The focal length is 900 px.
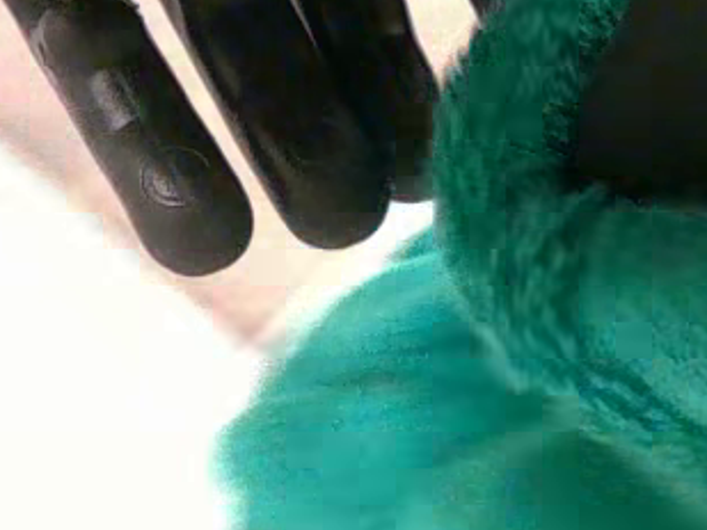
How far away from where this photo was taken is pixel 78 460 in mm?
430

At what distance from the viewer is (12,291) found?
19.63 inches

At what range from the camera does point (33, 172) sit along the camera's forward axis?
57.5 centimetres

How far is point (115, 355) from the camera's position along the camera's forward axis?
0.504 m

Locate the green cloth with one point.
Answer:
(616, 364)
